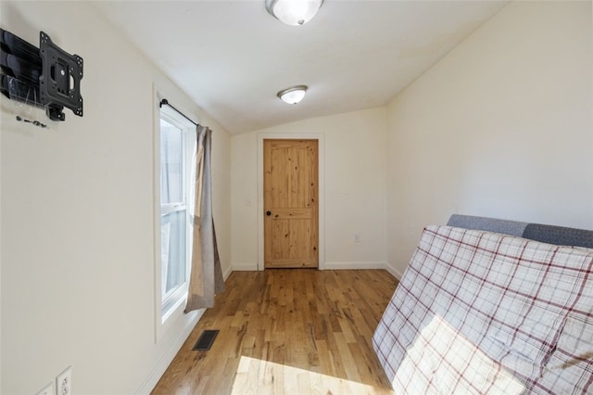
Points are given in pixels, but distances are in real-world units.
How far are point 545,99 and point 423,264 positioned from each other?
1.23 metres

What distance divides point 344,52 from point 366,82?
2.93 ft

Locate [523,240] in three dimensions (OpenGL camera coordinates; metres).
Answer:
(1.13, -0.21, -1.25)

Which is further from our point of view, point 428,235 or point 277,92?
point 277,92

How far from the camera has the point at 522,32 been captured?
1.56 meters

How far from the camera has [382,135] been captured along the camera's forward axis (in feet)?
12.9

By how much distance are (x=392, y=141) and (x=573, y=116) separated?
2.43m

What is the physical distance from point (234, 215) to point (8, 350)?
3.25m

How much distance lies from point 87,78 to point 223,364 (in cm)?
189

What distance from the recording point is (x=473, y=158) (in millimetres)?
2033

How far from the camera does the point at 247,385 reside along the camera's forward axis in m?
1.61

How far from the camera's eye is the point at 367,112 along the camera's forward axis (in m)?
3.94

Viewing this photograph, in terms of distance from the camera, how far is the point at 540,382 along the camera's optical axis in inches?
36.7

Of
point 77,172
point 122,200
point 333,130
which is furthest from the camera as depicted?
point 333,130

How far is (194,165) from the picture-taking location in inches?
91.6

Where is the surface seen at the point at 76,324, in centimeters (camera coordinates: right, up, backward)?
(-88, -51, -101)

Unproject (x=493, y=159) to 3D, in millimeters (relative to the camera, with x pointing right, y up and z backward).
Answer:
(1430, 279, -1827)

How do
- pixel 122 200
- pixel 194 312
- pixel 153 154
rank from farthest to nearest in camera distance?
pixel 194 312, pixel 153 154, pixel 122 200

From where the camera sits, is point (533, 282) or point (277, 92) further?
point (277, 92)

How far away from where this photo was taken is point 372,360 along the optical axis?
72.6 inches

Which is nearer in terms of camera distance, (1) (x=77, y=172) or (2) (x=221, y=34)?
(1) (x=77, y=172)

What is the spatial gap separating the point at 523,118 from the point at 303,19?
1.48m

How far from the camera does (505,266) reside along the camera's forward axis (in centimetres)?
126
